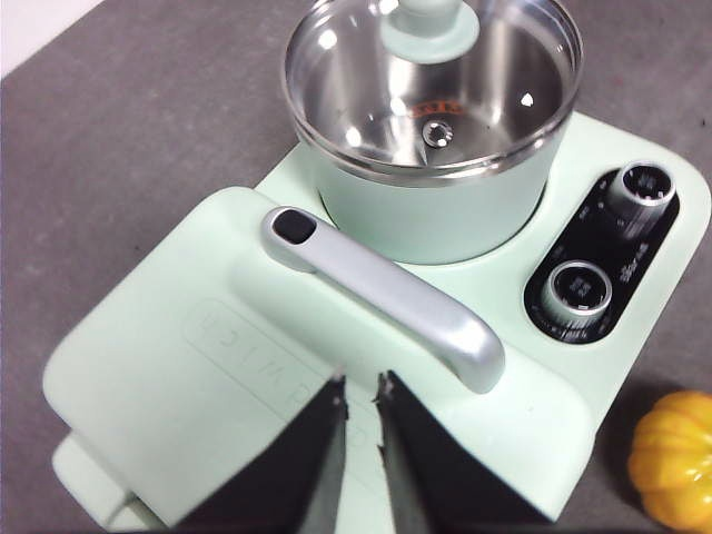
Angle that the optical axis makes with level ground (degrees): 62°
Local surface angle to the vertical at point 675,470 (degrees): 62°
